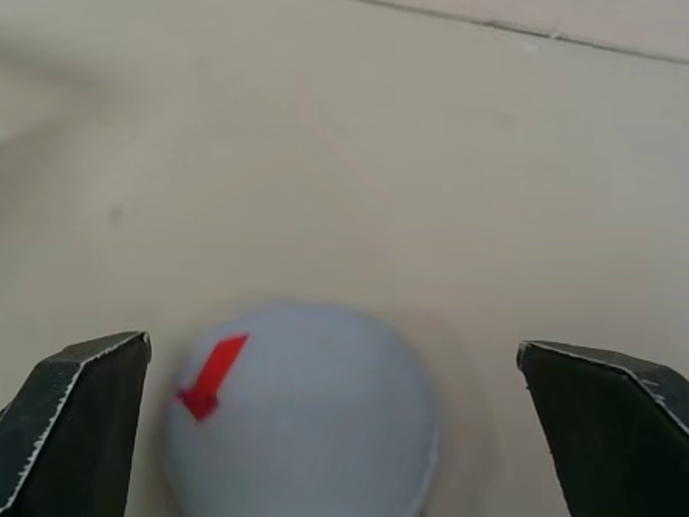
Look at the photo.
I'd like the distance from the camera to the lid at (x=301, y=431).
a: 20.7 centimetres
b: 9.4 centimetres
b

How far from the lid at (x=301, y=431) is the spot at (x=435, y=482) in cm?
2.5 centimetres

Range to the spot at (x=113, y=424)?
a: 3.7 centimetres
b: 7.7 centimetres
b

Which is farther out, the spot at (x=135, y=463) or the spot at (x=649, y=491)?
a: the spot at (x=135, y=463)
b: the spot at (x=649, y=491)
a

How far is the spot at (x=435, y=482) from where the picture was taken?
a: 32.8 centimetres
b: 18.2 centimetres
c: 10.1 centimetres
c

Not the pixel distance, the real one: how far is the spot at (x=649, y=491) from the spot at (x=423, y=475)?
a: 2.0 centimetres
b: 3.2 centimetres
b

